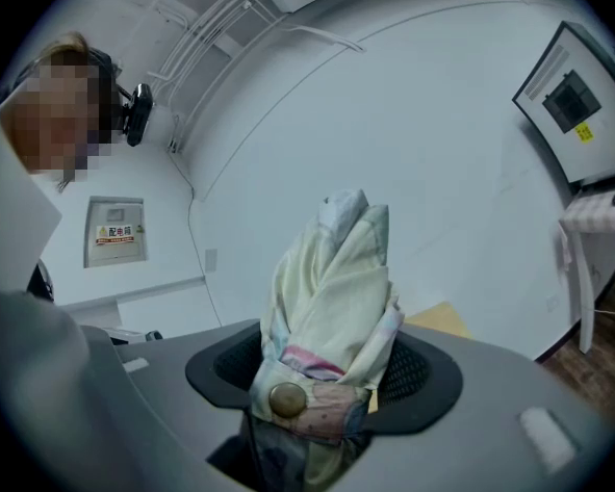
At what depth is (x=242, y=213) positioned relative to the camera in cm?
97.4

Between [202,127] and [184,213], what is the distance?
2.995 ft

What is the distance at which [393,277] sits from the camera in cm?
56.5

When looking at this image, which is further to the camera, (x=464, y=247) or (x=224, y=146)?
(x=224, y=146)

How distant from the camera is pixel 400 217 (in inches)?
21.17

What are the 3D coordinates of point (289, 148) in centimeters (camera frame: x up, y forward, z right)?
(53.0, 76.6, -10.2)

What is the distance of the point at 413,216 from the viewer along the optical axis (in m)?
0.511

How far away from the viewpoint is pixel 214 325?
1.052 metres

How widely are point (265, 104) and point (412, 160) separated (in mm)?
1004

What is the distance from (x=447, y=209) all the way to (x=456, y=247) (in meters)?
0.143

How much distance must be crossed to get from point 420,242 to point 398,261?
0.114 metres

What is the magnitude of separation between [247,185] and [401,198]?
0.879 m

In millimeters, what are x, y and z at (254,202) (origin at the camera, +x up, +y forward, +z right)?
(265, 917, -326)

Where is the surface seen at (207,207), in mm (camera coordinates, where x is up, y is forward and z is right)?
(322, 1206, -857)

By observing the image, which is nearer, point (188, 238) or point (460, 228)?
point (460, 228)

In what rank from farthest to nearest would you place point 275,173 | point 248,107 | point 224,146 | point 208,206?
1. point 208,206
2. point 224,146
3. point 248,107
4. point 275,173

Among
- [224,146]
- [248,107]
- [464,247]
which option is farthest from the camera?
[224,146]

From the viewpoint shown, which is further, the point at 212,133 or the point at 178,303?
the point at 212,133

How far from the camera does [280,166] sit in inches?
31.67

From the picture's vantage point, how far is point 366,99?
537mm

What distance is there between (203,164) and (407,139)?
1.566 meters

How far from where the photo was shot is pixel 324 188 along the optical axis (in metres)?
0.691

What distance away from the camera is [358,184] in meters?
0.610
